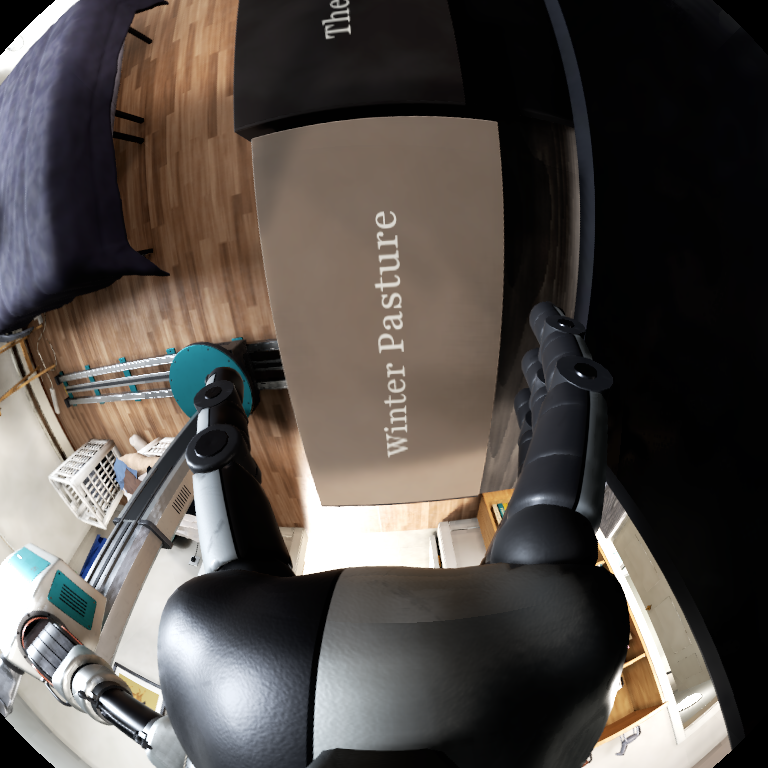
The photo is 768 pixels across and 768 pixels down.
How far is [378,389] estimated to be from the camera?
0.169 m

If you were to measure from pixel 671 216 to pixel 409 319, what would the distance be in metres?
0.135

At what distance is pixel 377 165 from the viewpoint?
0.115 metres

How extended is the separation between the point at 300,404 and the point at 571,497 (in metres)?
0.154

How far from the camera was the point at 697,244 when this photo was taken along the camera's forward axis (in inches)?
2.37

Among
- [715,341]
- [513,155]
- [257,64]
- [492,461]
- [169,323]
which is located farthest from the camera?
[169,323]

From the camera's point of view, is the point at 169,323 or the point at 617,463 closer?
the point at 617,463

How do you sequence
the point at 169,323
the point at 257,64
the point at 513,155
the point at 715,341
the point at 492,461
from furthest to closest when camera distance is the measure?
the point at 169,323 → the point at 492,461 → the point at 513,155 → the point at 257,64 → the point at 715,341

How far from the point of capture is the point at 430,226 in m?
0.129

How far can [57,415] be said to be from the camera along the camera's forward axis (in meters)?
1.560

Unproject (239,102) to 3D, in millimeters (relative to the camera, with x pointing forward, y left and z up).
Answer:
(98, 76, 147)

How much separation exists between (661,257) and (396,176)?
12.3 centimetres

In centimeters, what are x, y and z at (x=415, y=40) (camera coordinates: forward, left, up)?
(8.3, -1.6, 17.7)

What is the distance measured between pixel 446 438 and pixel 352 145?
171 mm

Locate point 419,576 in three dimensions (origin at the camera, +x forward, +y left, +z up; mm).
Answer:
(35, -5, -26)

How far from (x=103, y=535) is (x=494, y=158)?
3409mm

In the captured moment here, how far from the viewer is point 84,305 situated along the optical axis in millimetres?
1176

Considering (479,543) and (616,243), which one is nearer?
(616,243)

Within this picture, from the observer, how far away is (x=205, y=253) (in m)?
1.133

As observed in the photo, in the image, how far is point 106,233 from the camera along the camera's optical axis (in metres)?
0.701

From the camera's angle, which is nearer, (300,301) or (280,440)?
(300,301)

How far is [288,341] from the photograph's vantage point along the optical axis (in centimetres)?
15.5

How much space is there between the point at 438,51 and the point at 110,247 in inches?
50.67
